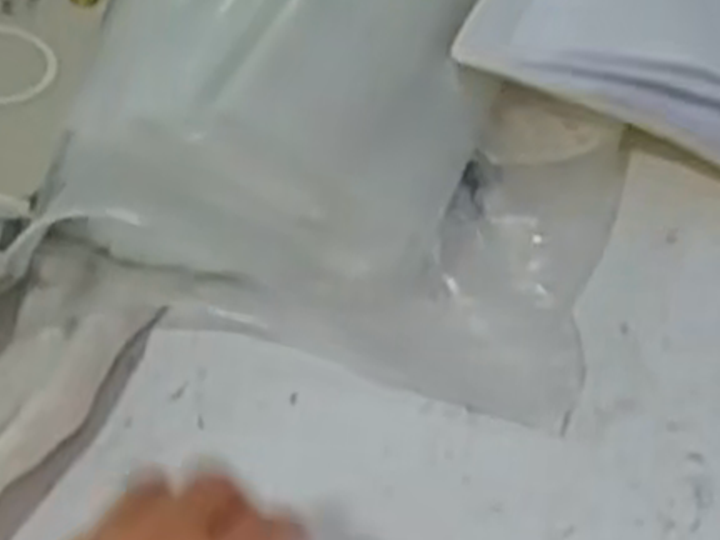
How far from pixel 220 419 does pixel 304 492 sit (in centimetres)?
5.1

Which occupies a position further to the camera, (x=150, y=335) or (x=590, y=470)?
(x=150, y=335)

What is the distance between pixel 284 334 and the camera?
1.771 ft

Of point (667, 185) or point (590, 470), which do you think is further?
point (667, 185)

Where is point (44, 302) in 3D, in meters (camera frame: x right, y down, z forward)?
(-0.132, 0.014, 0.543)

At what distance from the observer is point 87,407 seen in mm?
500

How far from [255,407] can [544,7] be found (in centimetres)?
21.7

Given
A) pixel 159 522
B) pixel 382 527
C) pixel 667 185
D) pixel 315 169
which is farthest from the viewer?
pixel 667 185

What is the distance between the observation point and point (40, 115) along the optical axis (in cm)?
55.6

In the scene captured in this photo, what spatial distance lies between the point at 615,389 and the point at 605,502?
0.178 ft

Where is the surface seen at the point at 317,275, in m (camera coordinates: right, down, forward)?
(-0.017, 0.002, 0.531)

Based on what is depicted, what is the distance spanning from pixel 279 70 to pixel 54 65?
0.107 m

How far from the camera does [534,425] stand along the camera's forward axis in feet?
1.661

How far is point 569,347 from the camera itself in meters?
0.528

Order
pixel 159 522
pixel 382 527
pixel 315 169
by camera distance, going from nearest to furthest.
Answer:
1. pixel 159 522
2. pixel 382 527
3. pixel 315 169

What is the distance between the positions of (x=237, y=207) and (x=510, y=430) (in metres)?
0.140

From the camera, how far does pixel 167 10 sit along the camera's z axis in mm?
569

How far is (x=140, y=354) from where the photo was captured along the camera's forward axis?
0.542 meters

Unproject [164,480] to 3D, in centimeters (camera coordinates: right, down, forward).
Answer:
(-5.7, 6.1, 37.9)

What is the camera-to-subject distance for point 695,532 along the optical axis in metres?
0.474

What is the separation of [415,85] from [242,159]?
3.37 inches

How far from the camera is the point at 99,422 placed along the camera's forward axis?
1.697 ft

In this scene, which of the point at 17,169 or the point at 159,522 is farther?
the point at 17,169
